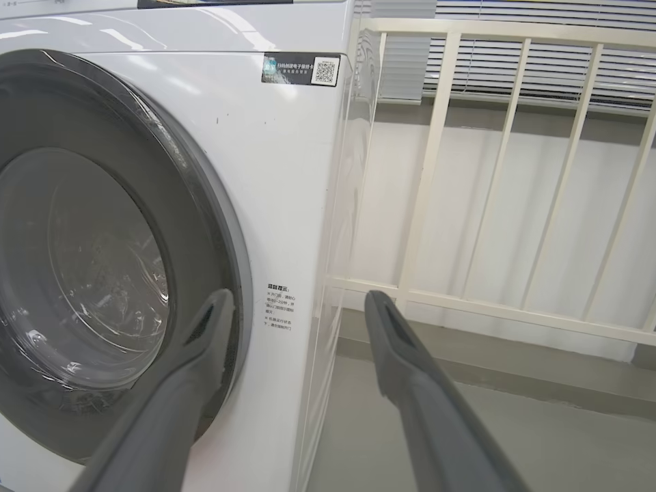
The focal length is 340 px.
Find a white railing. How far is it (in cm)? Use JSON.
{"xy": [490, 309], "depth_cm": 116.1}
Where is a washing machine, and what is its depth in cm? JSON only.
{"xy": [138, 132], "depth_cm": 29.0}
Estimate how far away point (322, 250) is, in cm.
32.1
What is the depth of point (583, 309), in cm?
116.7
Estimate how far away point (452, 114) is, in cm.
115.9
